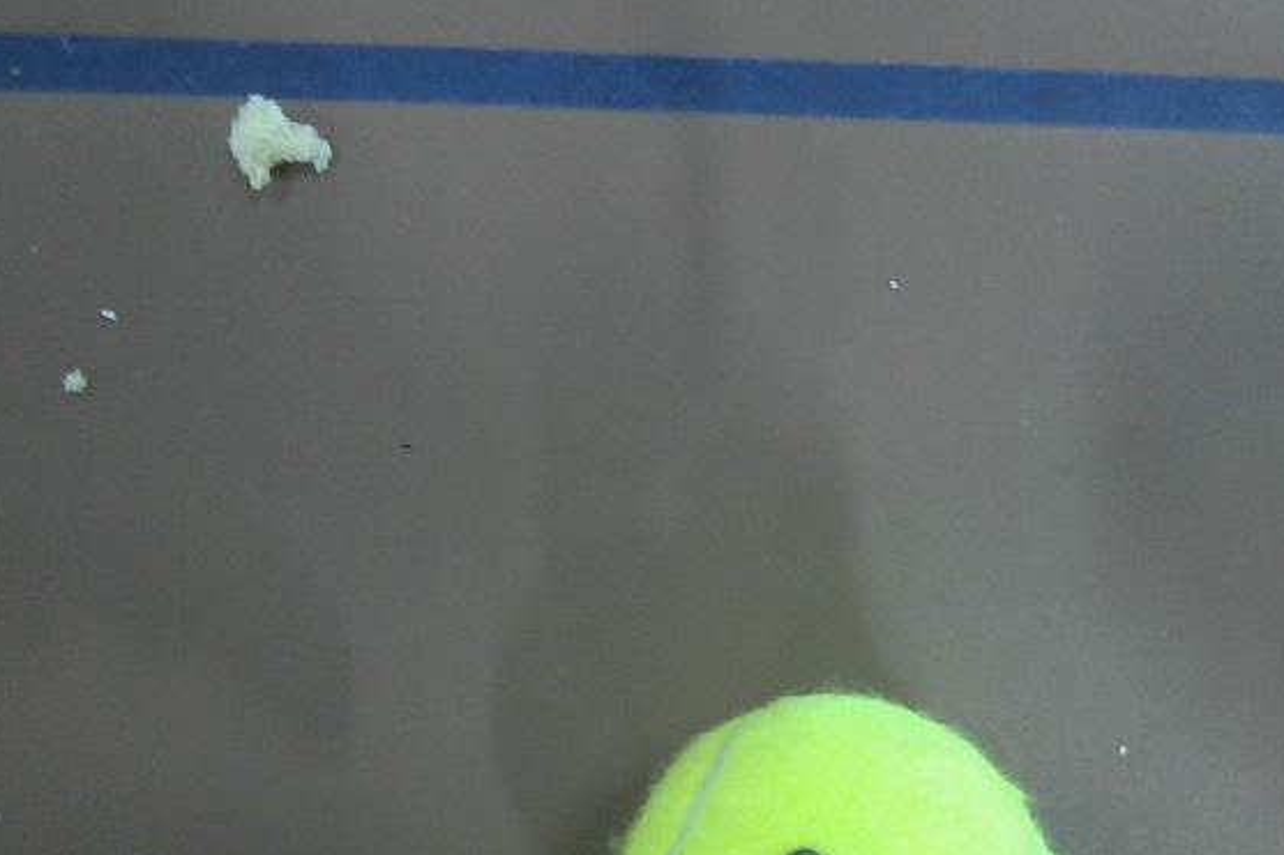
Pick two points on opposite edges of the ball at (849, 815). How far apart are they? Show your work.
Real span ≈ 5.4 cm
Edges: (639, 815), (1029, 815)
Apparent span = 1029 − 639 = 390 px
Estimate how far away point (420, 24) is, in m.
0.186
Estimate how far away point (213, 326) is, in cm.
18.6
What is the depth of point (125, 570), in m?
0.185
